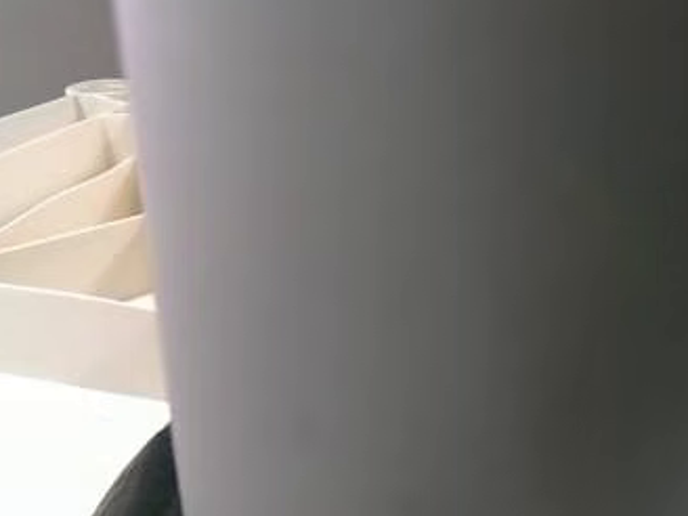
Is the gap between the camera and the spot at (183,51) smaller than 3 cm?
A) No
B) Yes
A)
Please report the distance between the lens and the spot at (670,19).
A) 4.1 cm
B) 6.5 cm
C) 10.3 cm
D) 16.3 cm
A)
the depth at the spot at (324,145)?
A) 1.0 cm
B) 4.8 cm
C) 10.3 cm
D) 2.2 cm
B)
